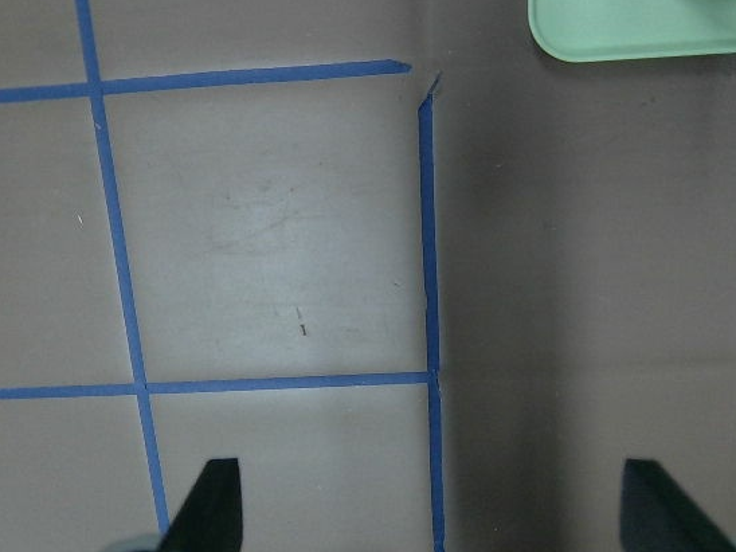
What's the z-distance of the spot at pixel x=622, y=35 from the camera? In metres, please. I'd estimate 0.427 metres.
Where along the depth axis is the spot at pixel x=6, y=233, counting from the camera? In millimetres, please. It's about 488 millimetres away.
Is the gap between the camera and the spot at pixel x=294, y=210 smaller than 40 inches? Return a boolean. true
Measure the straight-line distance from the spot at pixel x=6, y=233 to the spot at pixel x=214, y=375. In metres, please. I get 0.194 metres.
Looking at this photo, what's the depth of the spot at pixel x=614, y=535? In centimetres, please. Maybe 53.0 centimetres.
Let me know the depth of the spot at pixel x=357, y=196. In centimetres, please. The depth is 46.6 centimetres.
